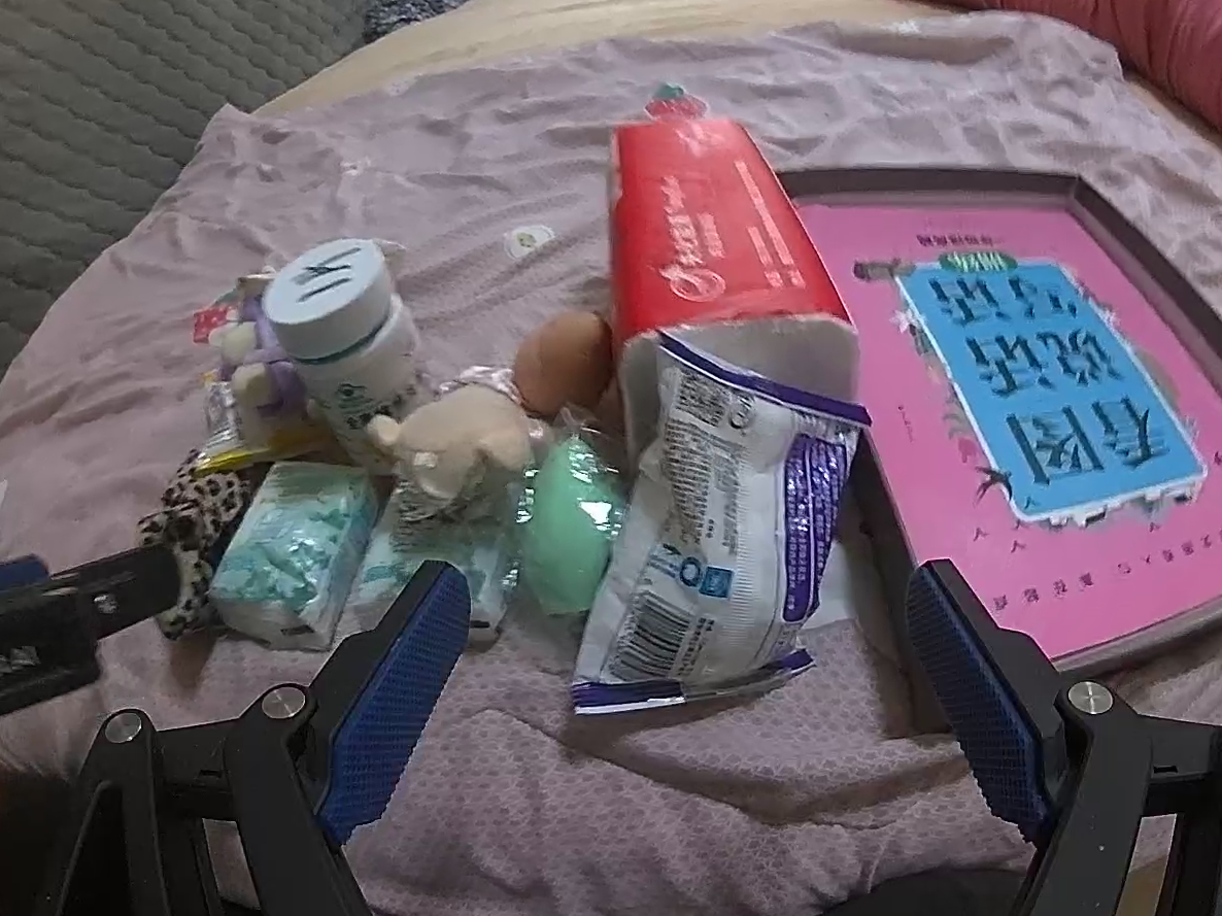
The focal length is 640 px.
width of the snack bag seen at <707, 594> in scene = 5.8 cm.
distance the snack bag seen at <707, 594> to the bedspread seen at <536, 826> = 9.9 cm.
